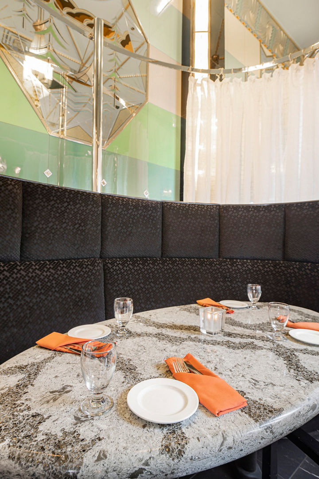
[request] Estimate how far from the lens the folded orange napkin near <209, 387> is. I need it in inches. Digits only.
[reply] 28.9
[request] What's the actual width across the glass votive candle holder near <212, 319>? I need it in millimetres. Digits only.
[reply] 86
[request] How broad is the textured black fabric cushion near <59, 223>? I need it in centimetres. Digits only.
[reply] 41.9
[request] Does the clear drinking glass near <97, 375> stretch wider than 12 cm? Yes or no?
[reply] no
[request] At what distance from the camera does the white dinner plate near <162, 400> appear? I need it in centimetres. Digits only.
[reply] 68.4
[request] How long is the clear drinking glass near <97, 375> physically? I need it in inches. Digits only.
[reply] 6.2
